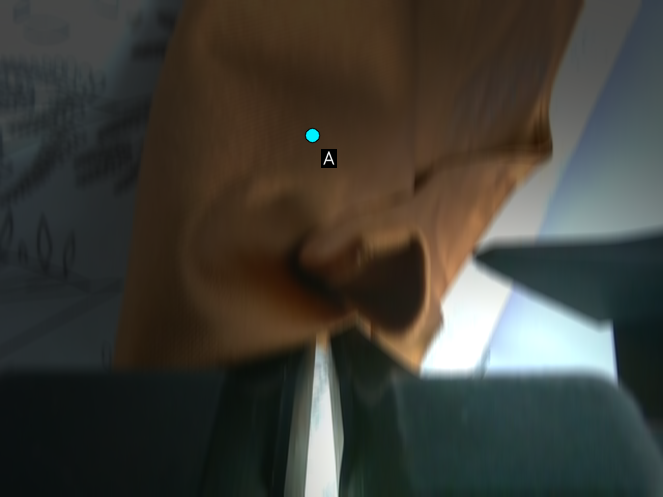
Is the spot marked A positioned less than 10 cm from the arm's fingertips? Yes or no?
Yes.
